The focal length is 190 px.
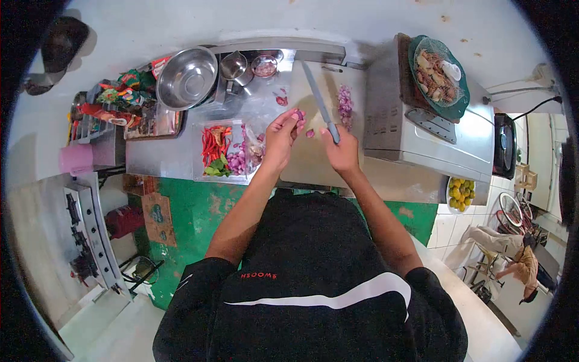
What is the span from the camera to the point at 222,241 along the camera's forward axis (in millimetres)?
371

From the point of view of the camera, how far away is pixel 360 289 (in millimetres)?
205

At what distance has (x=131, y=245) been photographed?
1.544 meters

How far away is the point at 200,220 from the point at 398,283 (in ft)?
5.434

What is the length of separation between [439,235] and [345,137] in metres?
2.042

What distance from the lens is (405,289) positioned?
18.4cm

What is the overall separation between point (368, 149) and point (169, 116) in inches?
29.84

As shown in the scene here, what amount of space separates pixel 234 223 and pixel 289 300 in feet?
0.771

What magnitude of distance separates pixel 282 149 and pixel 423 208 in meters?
1.626

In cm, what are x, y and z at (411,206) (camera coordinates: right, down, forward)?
(107.3, 19.1, 137.6)

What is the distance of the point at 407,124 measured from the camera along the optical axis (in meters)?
0.340

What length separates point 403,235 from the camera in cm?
34.6

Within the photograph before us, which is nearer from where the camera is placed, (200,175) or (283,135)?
(283,135)

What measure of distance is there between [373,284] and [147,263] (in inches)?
92.68

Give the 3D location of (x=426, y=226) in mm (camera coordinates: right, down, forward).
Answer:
(1363, 421, 1449)

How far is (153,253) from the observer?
1584mm

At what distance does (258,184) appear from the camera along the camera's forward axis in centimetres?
40.4

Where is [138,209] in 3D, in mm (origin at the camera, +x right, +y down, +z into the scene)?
(-1697, 278, 1556)

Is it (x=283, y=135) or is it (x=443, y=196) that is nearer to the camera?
(x=283, y=135)

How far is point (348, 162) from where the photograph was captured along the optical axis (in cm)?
40.1
